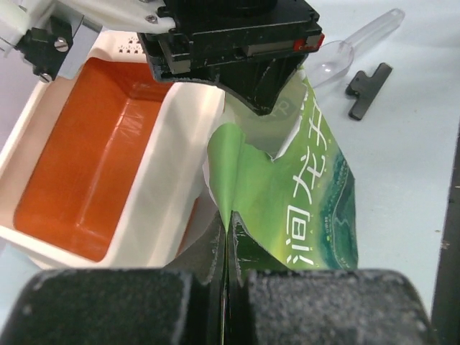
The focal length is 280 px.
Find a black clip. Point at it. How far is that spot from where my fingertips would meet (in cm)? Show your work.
Where the fingertips would meet: at (232, 207), depth ~ 14.9 cm
Black clip: at (364, 88), depth ~ 42.8 cm
Forward = object depth - fingertip depth = 42.8 - 14.9 = 27.9 cm
Right of the fingertips ~ 20.1 cm
Down from the fingertips ~ -15.2 cm
Total distance = sqrt(forward**2 + right**2 + down**2) = sqrt(27.9**2 + 20.1**2 + (-15.2)**2) = 37.6 cm
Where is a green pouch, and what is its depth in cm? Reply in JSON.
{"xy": [280, 172], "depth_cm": 20.5}
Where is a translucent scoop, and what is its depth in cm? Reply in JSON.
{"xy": [326, 65], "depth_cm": 47.1}
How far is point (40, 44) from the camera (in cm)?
12.7
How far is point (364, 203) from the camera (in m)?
0.392
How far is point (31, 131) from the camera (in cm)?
41.0
